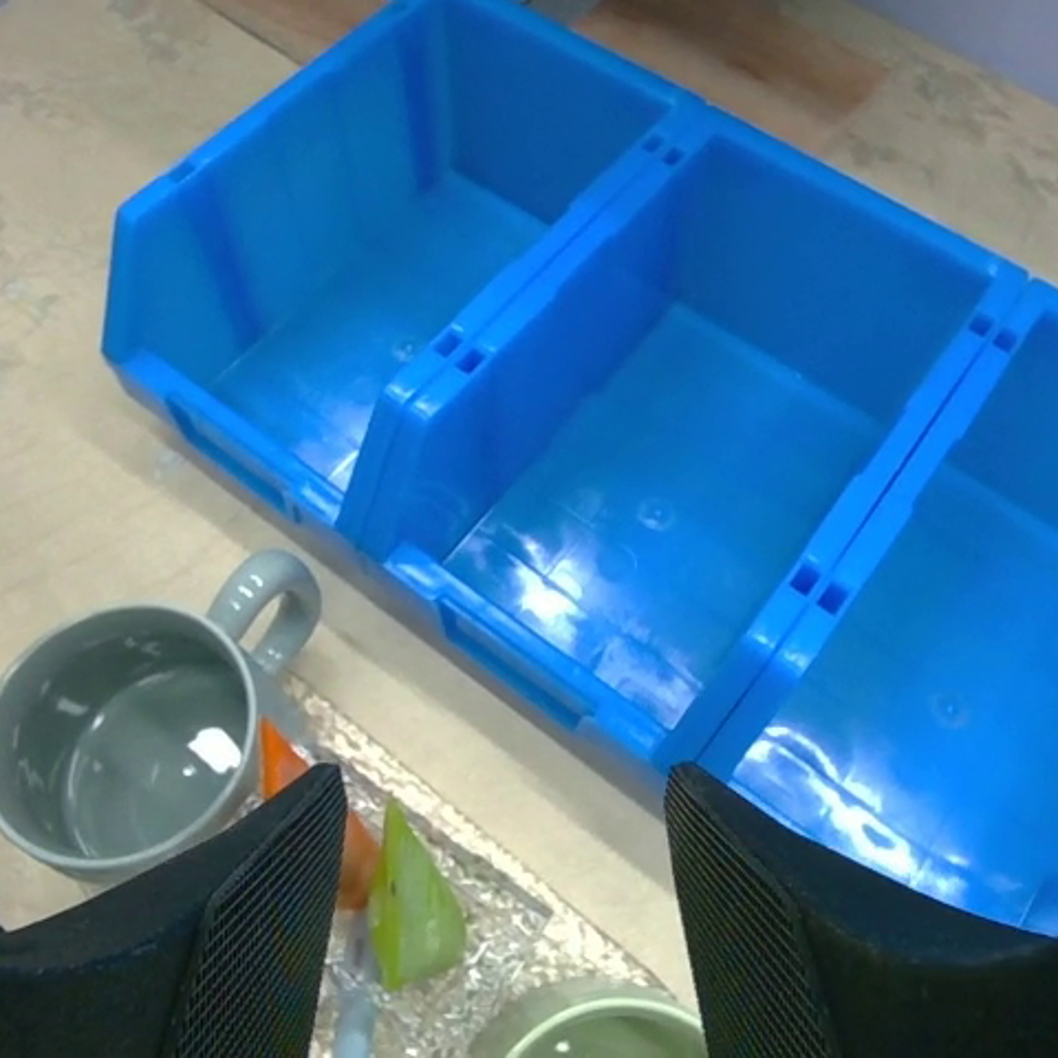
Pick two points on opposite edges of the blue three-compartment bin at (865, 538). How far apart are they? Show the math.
Real size ≈ 24.9 cm
Edges: (586, 739), (873, 192)
Apparent size = sqrt((873 - 586)^2 + (739 - 192)^2) = 618 px
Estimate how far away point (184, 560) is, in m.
0.43
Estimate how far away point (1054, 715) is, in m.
0.41
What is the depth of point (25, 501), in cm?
44.6
